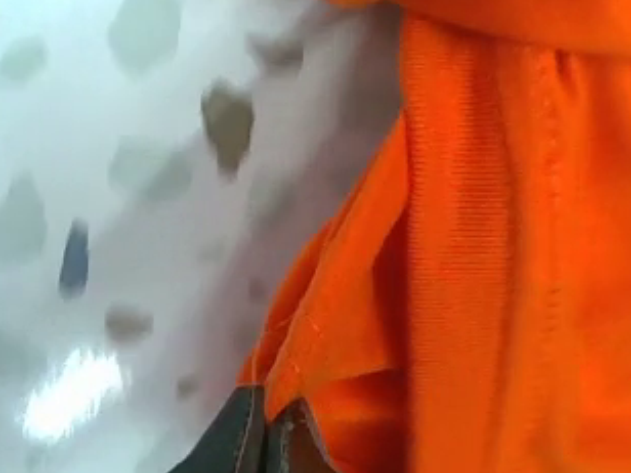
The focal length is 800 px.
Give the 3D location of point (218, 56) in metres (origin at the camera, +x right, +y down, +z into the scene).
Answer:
(-0.021, -0.039, 0.177)

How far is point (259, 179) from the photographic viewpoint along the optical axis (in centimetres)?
18.6

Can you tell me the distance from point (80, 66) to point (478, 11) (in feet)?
0.274

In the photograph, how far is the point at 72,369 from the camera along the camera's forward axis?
18.6 centimetres

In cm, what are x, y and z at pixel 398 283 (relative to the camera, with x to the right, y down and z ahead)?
(1.8, 1.1, 17.8)

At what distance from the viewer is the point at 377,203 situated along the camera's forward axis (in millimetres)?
173

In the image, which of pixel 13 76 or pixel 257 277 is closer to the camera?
pixel 13 76

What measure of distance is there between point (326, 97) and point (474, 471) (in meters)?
0.092

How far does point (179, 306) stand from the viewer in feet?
0.619

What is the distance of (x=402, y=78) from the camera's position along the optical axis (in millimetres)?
172

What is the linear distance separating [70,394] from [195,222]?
0.167 feet

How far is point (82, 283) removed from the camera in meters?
0.181

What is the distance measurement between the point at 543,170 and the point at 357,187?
1.61 inches

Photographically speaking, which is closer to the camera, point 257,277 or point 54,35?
point 54,35

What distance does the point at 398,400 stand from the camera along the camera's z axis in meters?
0.180

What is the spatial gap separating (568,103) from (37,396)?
0.451 ft

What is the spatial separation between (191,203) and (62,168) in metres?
0.029

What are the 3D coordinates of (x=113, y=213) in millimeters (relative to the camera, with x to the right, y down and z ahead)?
(-45, -5, 179)

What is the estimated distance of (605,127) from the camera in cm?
18.2

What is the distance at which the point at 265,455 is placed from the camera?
107 mm
